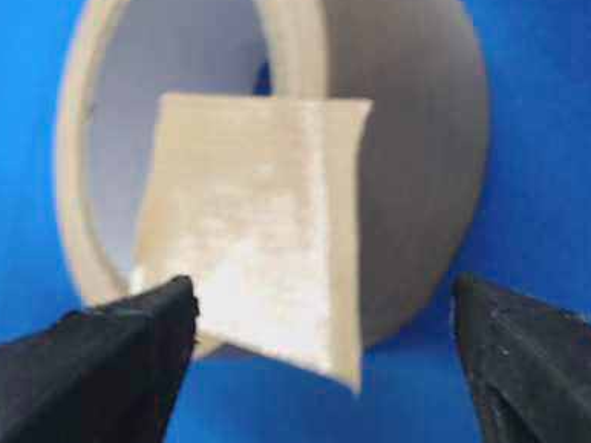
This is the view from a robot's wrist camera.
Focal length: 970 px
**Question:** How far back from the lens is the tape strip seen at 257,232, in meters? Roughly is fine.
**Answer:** 0.19

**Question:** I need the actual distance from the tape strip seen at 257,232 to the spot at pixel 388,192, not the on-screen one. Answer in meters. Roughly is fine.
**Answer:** 0.03

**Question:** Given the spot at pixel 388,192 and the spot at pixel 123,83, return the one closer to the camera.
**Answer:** spot at pixel 388,192

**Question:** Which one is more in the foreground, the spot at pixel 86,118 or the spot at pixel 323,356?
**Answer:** spot at pixel 323,356

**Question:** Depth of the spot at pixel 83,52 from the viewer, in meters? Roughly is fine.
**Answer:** 0.25

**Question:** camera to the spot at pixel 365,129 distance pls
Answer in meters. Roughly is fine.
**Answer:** 0.19

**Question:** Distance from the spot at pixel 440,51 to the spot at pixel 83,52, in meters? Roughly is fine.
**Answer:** 0.10

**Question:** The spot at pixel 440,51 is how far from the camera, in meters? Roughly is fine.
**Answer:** 0.21

